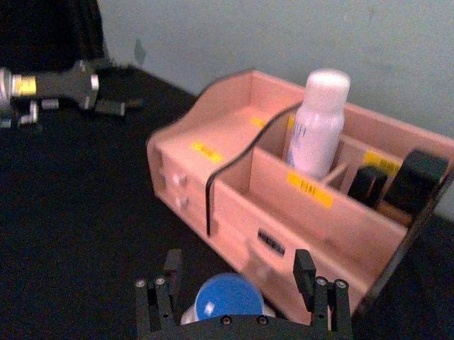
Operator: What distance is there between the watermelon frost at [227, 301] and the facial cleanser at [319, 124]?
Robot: 16.6 cm
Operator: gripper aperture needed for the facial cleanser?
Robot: 4.3 cm
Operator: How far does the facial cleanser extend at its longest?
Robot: 9.6 cm
